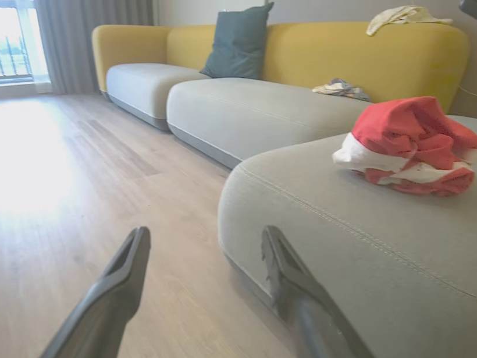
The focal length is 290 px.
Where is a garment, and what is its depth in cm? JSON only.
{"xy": [410, 149], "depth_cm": 42.7}
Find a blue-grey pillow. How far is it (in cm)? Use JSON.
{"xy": [237, 56], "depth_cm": 174.2}
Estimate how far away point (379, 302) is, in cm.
38.4
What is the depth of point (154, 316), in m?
0.676
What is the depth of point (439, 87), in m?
1.147
